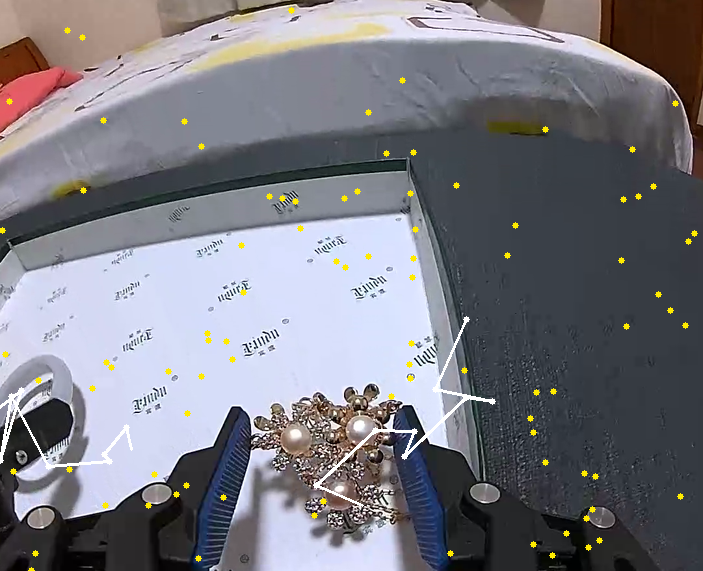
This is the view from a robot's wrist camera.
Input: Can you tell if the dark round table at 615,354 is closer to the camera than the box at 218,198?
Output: yes
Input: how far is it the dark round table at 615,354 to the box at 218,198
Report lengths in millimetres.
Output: 239 millimeters
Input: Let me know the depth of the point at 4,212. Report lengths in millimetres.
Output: 469 millimeters
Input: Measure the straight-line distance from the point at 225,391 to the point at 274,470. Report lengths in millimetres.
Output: 44 millimeters
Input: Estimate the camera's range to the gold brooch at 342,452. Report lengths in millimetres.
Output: 120 millimeters
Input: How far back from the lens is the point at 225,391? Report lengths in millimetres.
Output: 163 millimeters
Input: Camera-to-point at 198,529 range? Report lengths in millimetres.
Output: 63 millimeters
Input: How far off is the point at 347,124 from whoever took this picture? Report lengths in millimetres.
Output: 409 millimeters
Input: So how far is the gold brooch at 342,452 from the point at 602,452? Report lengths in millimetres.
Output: 104 millimeters
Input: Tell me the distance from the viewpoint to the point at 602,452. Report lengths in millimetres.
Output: 125 millimeters
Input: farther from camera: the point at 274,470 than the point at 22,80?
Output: no
